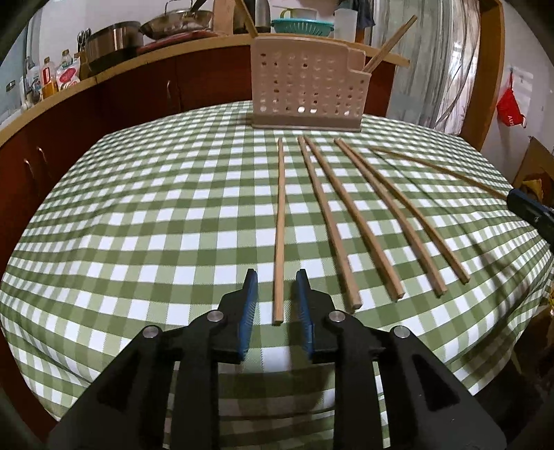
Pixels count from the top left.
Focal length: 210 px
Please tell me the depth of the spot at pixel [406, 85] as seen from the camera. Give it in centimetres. Roughly 111.4 cm
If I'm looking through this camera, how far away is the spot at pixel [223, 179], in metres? Roughly 0.207 m
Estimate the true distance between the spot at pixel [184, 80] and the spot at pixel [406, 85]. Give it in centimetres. Roughly 150.0 cm
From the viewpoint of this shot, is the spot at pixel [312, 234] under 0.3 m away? Yes
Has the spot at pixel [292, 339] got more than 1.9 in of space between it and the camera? Yes
